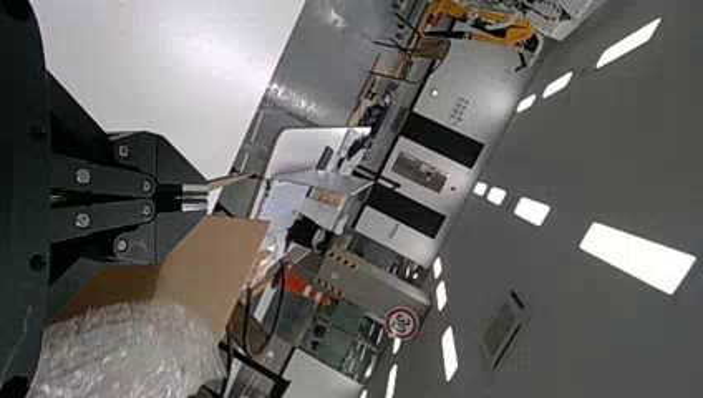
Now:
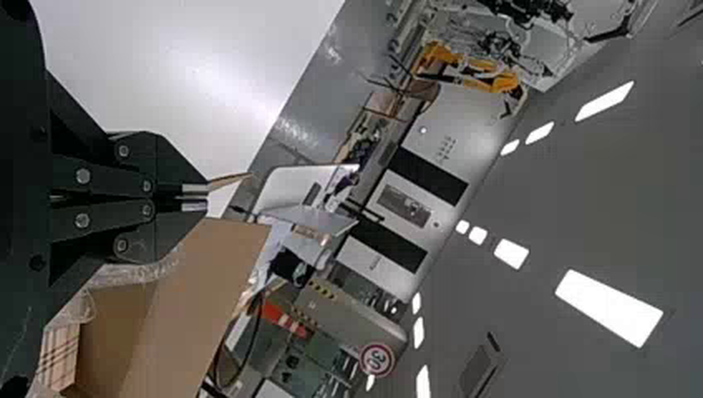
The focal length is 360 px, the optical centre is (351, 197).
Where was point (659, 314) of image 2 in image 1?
[691, 260]
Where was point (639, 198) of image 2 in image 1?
[668, 142]
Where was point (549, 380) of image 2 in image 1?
[576, 333]
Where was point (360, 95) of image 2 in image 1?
[367, 58]
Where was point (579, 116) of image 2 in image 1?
[600, 62]
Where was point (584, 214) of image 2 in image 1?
[608, 165]
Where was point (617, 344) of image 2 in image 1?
[646, 292]
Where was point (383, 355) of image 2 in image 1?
[408, 319]
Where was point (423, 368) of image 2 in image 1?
[448, 329]
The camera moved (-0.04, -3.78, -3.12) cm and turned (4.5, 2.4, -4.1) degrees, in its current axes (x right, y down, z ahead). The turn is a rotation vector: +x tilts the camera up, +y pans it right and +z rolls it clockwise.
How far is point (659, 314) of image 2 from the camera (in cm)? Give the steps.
Same point in image 1: (691, 260)
Lens distortion: small
With the camera's turn undone = (691, 260) rotated by (-4.5, -2.4, 4.1) degrees = (663, 310)
Shift in x = 663 - 659 = 4 px, too small to triangulate
Depth by eye: about 214.4 cm
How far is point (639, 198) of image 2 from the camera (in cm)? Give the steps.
Same point in image 1: (668, 142)
Lens distortion: small
With the camera's turn undone = (668, 142) rotated by (-4.5, -2.4, 4.1) degrees = (642, 193)
Shift in y = 193 - 198 = -5 px, too small to triangulate
Depth by eye: about 304.6 cm
